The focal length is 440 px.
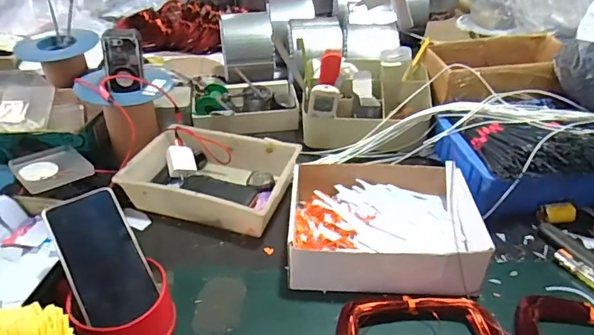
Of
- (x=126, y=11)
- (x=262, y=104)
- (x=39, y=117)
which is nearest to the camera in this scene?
(x=39, y=117)

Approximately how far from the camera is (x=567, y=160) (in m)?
0.601

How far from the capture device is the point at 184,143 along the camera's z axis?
785 mm

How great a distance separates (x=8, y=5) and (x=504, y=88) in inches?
47.95

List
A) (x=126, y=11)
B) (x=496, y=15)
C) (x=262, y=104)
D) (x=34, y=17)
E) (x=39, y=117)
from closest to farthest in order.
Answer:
1. (x=39, y=117)
2. (x=262, y=104)
3. (x=34, y=17)
4. (x=496, y=15)
5. (x=126, y=11)

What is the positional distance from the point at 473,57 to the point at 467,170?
0.323m

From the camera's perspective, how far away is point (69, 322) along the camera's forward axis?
0.434 m

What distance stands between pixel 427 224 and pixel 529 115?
0.267 meters

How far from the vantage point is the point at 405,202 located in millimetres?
640

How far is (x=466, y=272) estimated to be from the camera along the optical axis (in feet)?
1.731

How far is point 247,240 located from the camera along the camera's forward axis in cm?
64.2

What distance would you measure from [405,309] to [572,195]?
0.349 meters

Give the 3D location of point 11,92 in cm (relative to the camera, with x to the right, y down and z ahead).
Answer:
(-50.6, -13.2, 78.8)

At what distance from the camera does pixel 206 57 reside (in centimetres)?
112.0

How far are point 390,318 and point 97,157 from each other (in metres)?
0.570

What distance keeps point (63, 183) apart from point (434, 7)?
1.271 meters

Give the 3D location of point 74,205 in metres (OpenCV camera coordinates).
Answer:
(-0.253, 0.043, 0.506)

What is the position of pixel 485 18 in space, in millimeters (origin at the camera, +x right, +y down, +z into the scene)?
(576, -456, 1361)

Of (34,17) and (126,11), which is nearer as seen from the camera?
(34,17)

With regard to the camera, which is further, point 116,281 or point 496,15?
point 496,15

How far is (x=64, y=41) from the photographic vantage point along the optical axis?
35.42 inches

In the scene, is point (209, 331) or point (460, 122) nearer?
point (209, 331)

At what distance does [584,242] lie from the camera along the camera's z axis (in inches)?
25.41
